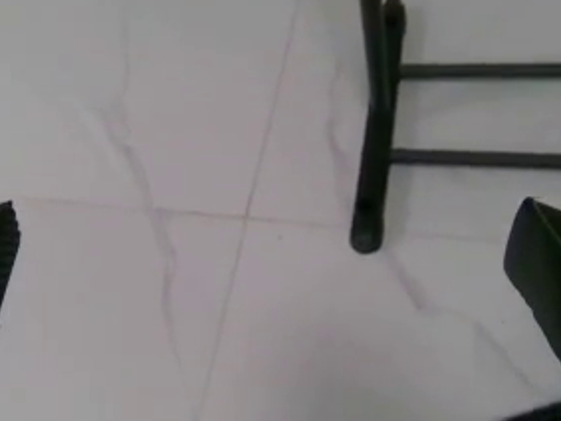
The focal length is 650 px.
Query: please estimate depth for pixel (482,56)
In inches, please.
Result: 37.8 in.
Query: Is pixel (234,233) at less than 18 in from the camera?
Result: No.
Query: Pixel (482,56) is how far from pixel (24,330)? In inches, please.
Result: 29.7 in.
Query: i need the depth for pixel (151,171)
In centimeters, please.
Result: 95.6 cm.
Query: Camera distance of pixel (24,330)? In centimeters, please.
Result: 86.0 cm.
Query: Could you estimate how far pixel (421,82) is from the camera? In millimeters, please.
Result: 954 mm.
